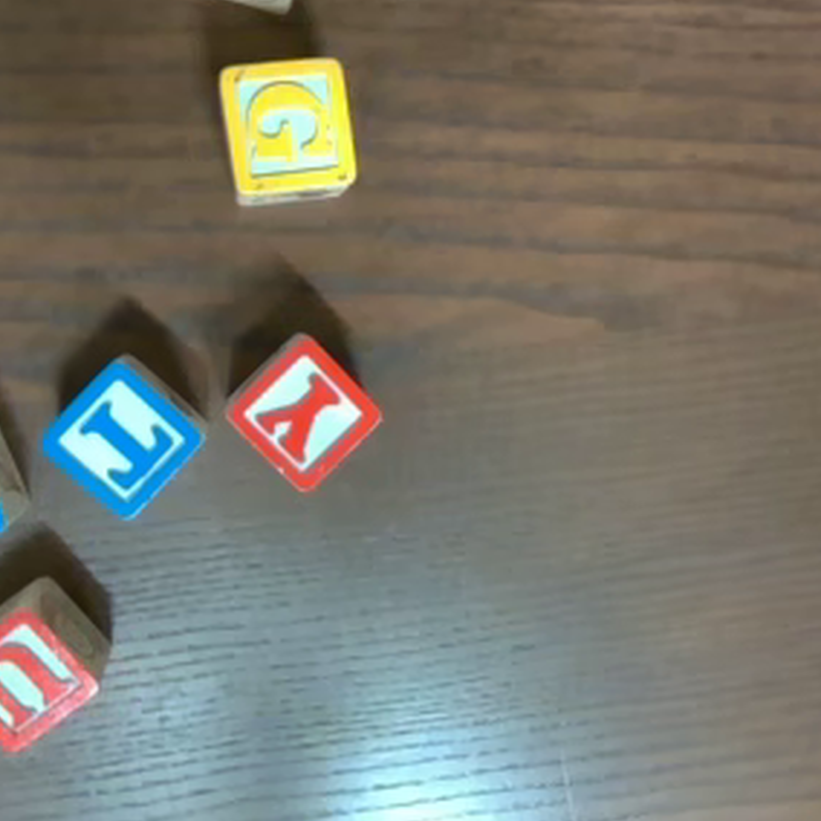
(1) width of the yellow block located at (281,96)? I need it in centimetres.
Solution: 2.9
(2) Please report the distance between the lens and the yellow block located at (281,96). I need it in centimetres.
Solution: 22.9
